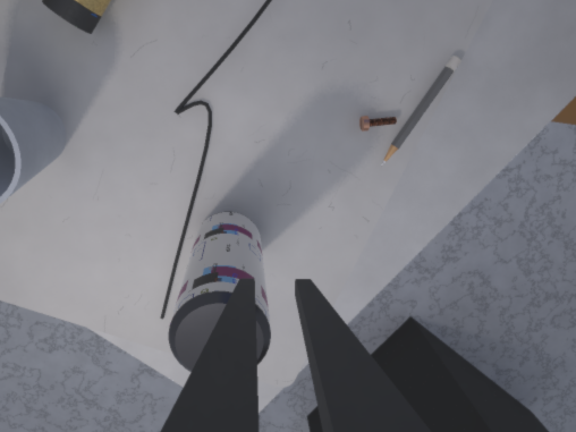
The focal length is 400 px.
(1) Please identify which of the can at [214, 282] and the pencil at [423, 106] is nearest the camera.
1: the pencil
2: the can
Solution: 2: the can
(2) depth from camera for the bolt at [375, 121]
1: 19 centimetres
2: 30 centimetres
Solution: 2: 30 centimetres
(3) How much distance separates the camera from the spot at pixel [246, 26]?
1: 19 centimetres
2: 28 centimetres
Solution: 2: 28 centimetres
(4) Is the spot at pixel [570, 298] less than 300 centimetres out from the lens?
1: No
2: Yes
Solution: 2: Yes
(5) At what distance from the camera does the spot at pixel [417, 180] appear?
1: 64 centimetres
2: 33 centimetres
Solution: 2: 33 centimetres
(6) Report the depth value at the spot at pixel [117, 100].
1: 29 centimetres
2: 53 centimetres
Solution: 1: 29 centimetres
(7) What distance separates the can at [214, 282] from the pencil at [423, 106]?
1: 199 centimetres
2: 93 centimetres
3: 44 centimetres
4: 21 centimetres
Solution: 4: 21 centimetres
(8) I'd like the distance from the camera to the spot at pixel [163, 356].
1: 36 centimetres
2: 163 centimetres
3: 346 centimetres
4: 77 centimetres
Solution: 1: 36 centimetres
